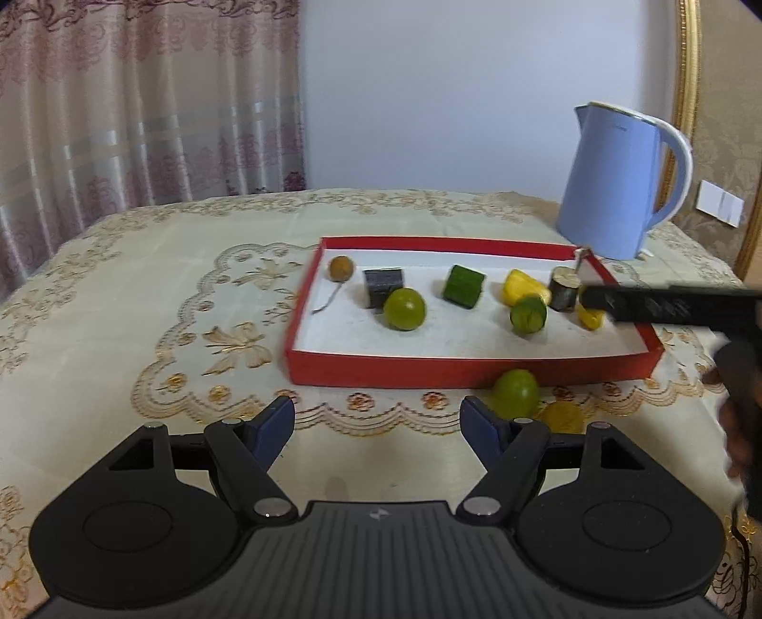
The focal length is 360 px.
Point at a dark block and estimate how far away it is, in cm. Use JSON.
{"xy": [382, 284], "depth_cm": 30.3}
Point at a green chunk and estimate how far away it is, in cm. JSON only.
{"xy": [463, 286], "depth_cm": 31.8}
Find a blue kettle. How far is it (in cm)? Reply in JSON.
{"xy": [615, 184], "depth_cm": 40.3}
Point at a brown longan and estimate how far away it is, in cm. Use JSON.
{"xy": [342, 268], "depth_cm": 35.4}
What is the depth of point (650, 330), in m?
0.257
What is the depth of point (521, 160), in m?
1.052
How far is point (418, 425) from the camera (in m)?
0.228
